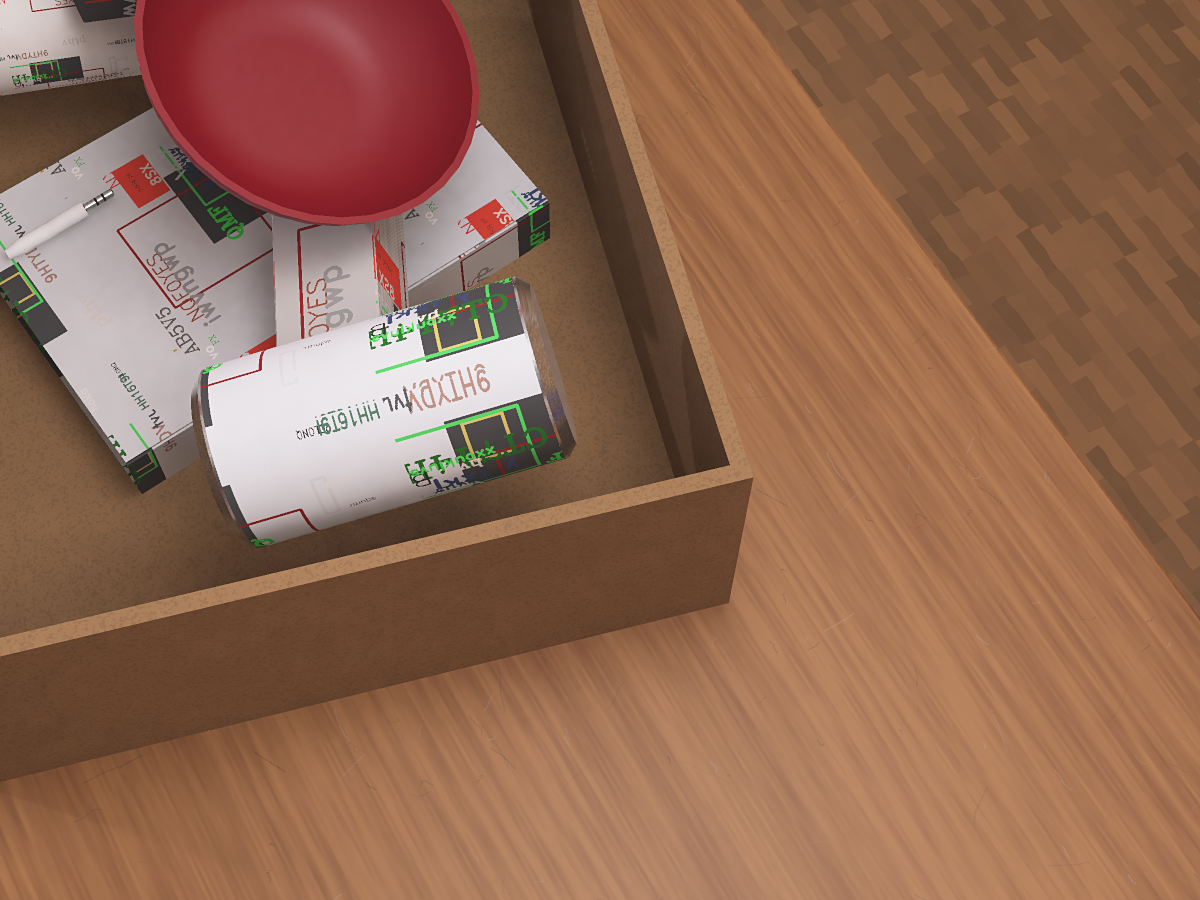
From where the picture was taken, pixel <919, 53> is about 67.1 in away.
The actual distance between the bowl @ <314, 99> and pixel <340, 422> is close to 7.2 in.
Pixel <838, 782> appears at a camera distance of 29.0 in.
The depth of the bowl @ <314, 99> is 29.9 in.
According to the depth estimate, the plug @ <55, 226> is 31.4 in from the camera.
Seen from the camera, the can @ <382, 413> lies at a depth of 25.0 in.
